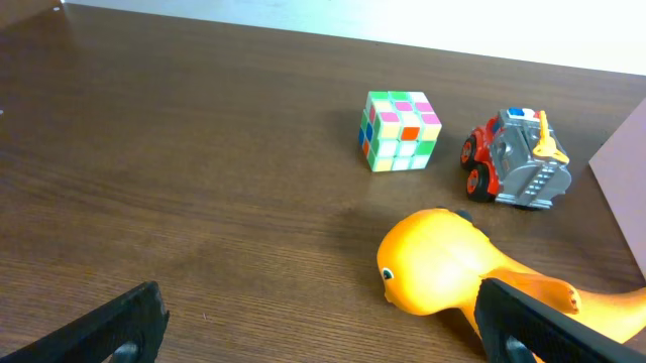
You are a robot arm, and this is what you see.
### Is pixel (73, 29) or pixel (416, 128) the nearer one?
Pixel (416, 128).

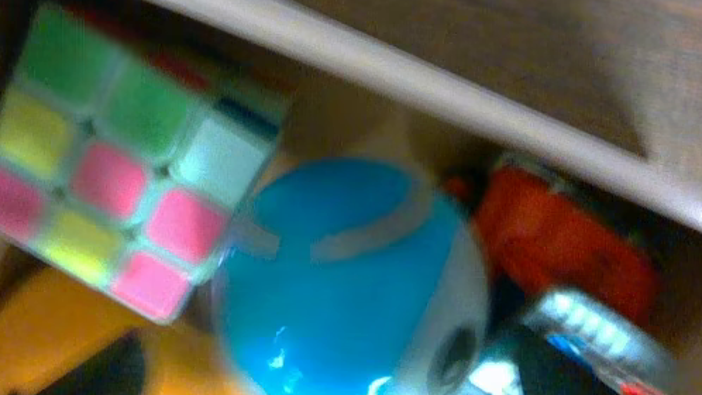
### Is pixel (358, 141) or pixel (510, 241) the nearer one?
Pixel (510, 241).

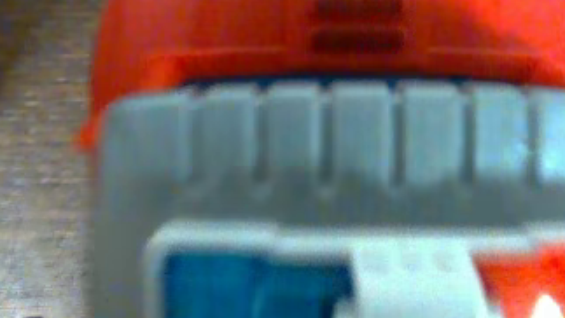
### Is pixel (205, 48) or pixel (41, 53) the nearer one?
Pixel (205, 48).

